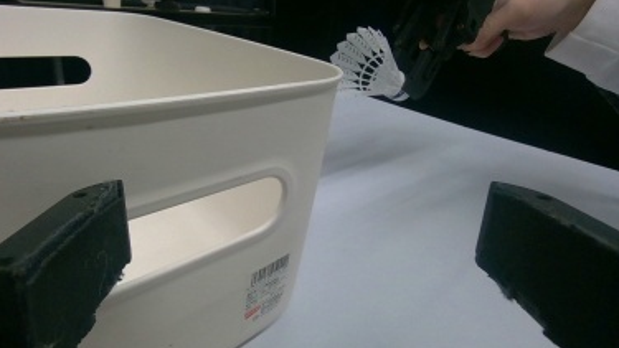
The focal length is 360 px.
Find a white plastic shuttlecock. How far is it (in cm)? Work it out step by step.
Pixel: (373, 76)
Edge pixels: (357, 31), (374, 94)
Span in the image = √((374 - 357)² + (94 - 31)²) = 65 px
Actual span ≈ 5.6 cm
Depth = focal length × actual span / span in the image = 360 × 5.6 / 65 = 31.0 cm
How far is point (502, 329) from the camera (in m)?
0.235
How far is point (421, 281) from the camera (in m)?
0.268
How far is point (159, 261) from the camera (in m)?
0.257
